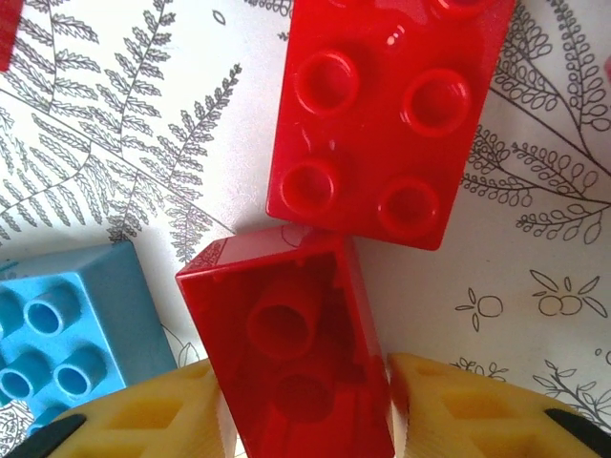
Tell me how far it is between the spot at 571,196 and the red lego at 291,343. 0.064 m
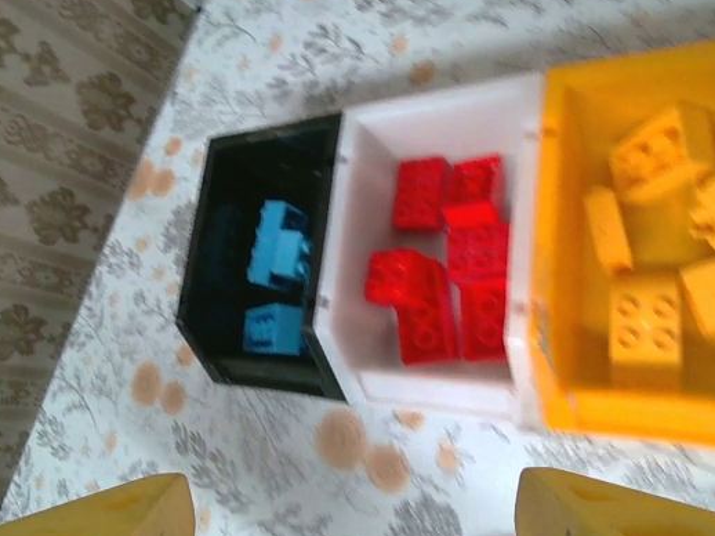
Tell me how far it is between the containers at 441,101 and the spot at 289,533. 0.306 m
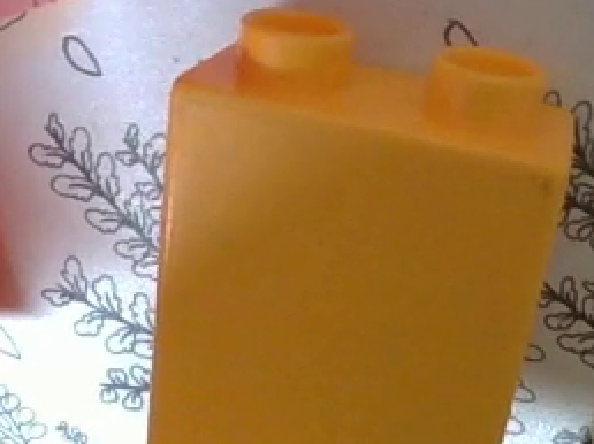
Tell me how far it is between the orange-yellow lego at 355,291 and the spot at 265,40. 0.021 m
